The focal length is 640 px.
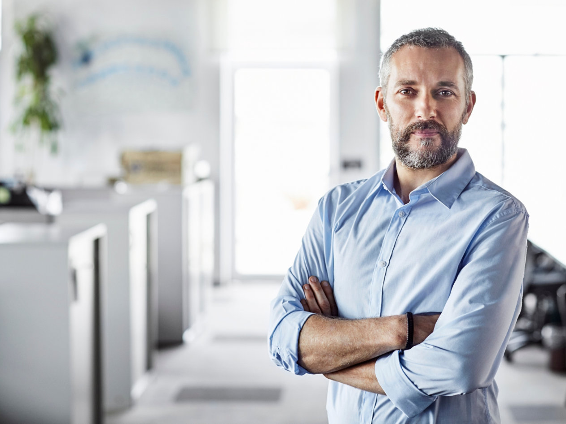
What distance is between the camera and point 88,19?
6.84m

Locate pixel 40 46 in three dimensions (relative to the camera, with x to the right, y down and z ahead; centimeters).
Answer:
(-252, -172, 662)

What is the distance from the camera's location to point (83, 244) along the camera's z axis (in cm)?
269

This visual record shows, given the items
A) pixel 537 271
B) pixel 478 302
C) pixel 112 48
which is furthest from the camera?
pixel 112 48

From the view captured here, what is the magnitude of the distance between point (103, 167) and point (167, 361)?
3.28m

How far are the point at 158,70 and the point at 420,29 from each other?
5735 mm

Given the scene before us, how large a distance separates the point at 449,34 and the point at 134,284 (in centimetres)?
264

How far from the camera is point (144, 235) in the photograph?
395 centimetres

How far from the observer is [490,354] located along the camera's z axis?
4.28ft

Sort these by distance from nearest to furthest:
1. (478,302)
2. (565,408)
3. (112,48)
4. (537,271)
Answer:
(478,302)
(565,408)
(537,271)
(112,48)

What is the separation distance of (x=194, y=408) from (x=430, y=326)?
2.40 metres

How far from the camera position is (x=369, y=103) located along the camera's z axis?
21.9 ft

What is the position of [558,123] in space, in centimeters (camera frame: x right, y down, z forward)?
(168, -54, 388)

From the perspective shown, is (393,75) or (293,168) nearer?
(393,75)

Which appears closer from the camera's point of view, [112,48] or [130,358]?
[130,358]

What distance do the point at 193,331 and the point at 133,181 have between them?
1278 mm

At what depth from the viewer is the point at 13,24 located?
681 centimetres

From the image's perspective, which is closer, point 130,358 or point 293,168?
point 130,358

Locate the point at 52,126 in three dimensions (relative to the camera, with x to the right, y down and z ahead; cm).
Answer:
(-242, -90, 671)

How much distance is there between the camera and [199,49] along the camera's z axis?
6782mm

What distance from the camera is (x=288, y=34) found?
6.66m

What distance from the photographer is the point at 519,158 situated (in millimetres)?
4761

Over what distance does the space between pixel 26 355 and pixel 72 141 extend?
4.88 metres
